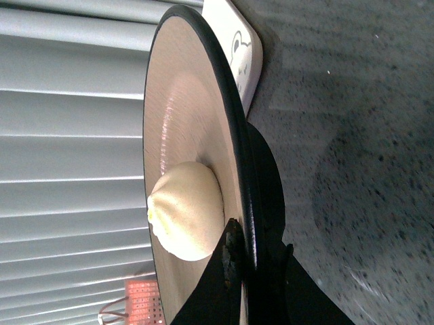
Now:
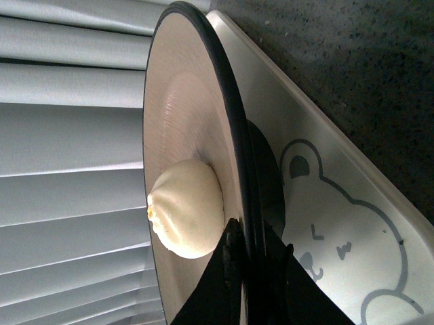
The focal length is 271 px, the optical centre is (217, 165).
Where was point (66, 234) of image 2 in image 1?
[119, 155]
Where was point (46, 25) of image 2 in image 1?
out of view
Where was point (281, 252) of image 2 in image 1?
on the gripper
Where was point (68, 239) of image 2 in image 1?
[120, 160]
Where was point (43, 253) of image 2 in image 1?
[103, 168]
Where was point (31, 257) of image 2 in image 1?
[96, 170]
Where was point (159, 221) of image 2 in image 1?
moved
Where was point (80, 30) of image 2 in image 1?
out of view
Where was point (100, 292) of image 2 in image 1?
[139, 221]
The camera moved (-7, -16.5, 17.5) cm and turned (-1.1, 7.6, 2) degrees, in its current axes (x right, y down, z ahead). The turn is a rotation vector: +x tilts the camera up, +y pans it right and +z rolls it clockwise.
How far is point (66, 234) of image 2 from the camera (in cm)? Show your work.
In image 1: (119, 155)
Lens distortion: small
Without the rotation = (119, 155) rotated by (1.1, -7.6, -2) degrees = (76, 153)
Disparity in y = 153 − 234 = -81 px
Pixels from centre = 153 − 165 = -12 px
Depth = (focal length × move down − pixels from centre × move ahead) / disparity = (271 × (-16.5) − (-12) × 17.5) / (-81) = (-4471.5 − (-210)) / (-81) = -4261.5 / (-81) = 52.6 cm
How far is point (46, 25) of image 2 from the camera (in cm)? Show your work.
In image 1: out of view, so can't triangulate
Depth by eye ≈ 23.5 cm
